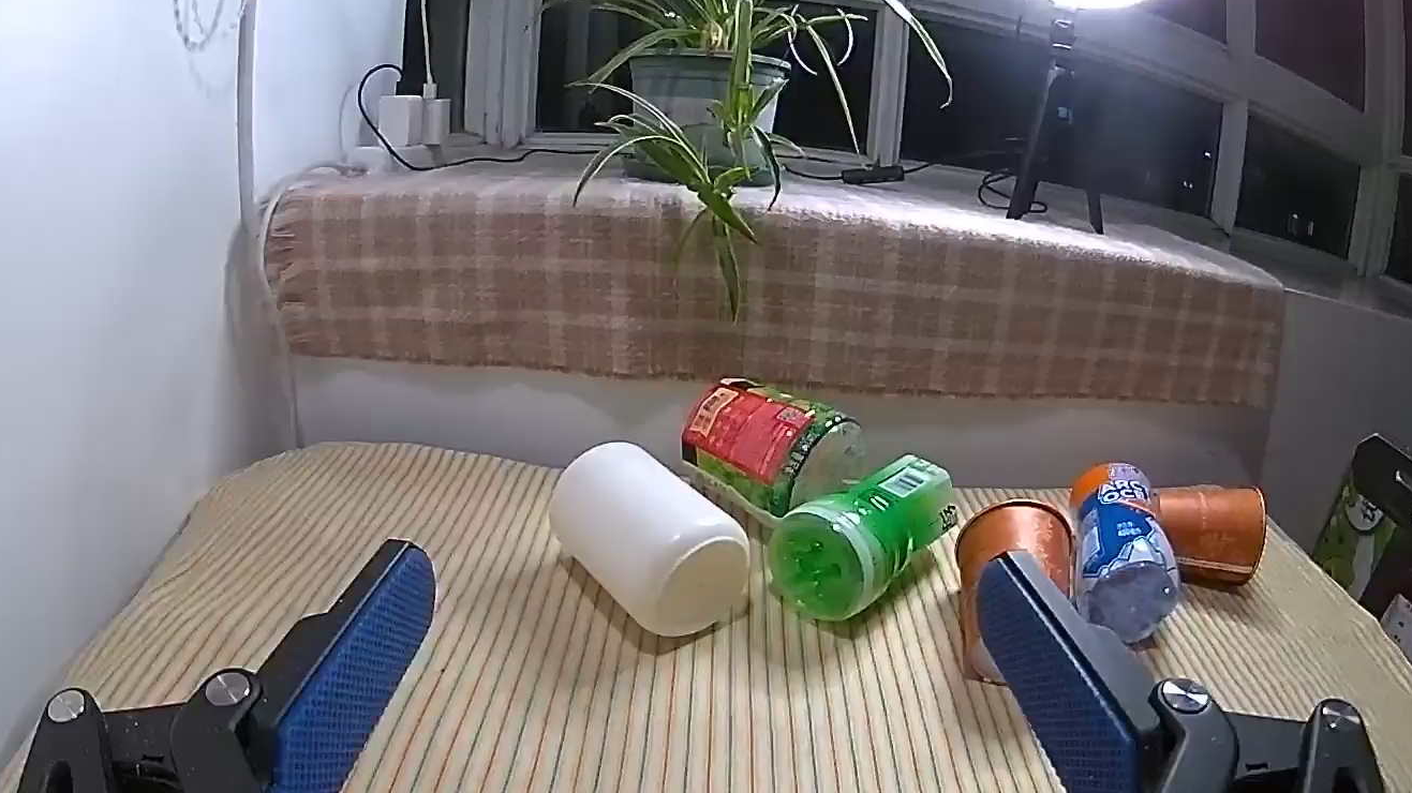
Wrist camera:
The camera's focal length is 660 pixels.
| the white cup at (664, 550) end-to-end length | 115mm |
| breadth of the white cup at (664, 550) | 68mm |
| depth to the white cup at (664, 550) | 294mm |
